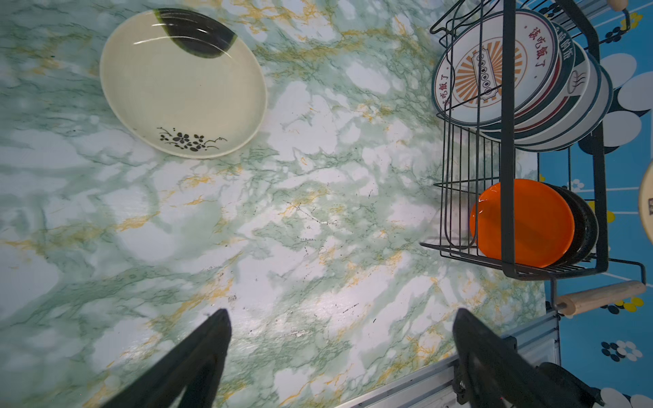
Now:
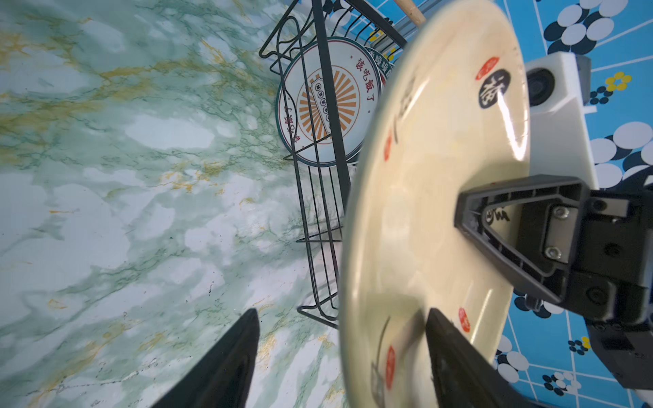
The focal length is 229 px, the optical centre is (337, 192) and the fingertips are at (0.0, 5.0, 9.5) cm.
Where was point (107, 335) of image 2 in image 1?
[319, 191]
